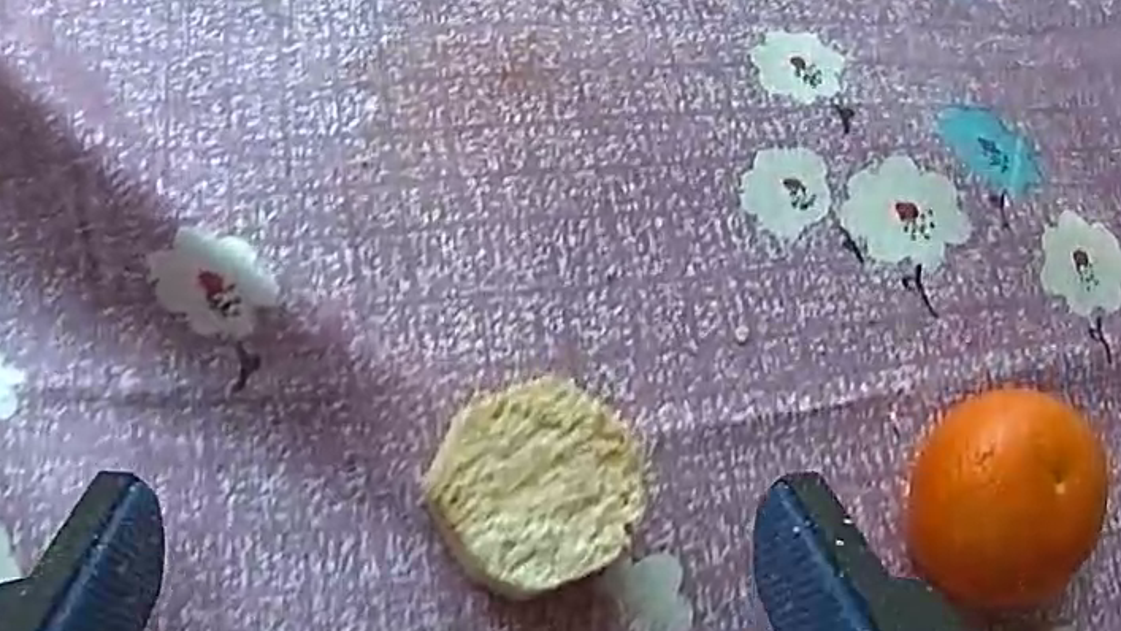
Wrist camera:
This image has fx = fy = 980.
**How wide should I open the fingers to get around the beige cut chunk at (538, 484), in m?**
0.030

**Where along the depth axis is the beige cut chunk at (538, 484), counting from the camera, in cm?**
12.5

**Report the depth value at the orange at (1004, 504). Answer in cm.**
12.2

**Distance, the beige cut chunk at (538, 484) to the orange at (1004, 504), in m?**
0.070

